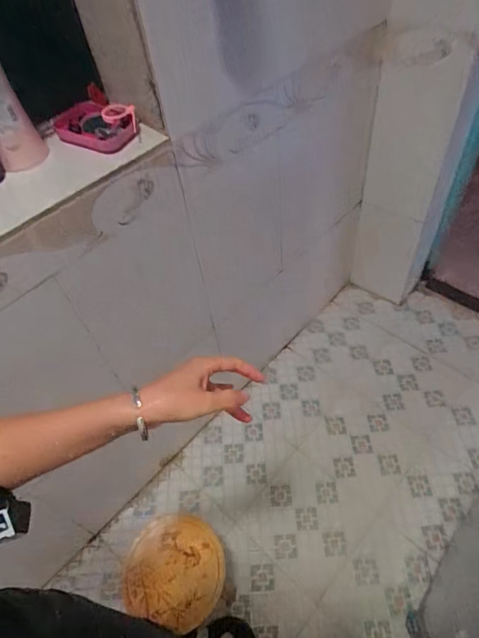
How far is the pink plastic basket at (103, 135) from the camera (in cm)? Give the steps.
Endpoints: (53, 122), (138, 133)
Real span ≈ 15.6 cm
Apparent span = √((138 − 53)² + (133 − 122)²) = 86 px
Focal length ≈ 410 px
Distance from the camera = focal length × real span / apparent span = 410 × 15.6 / 86 = 74.4 cm
